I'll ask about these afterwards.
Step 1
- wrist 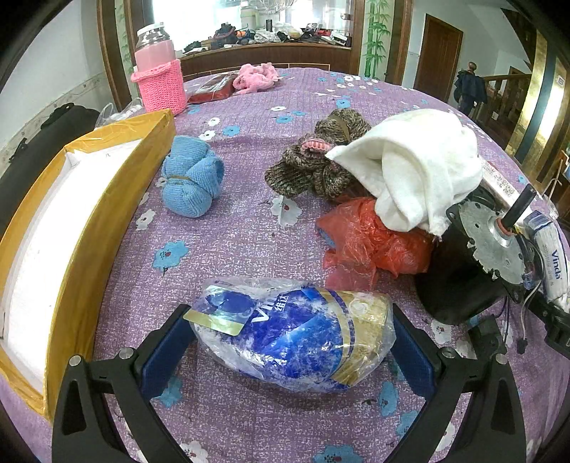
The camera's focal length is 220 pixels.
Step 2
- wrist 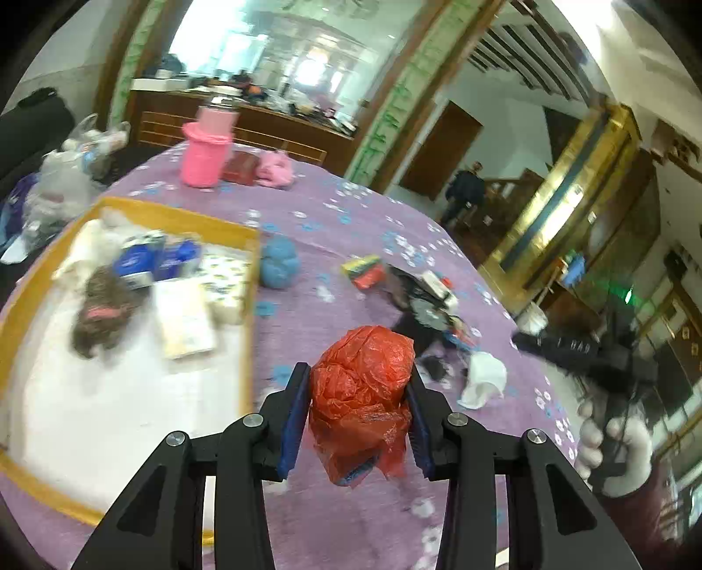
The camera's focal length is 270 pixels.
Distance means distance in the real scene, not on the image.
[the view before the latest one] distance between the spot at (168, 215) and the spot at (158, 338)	11.7 cm
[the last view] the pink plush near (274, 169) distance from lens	51.9 cm
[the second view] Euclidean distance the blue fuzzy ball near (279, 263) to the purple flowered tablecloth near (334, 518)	26.2 cm
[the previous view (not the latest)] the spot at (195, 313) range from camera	9.0 cm
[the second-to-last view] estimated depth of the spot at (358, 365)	7.2 cm
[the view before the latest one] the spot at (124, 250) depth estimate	14.5 cm
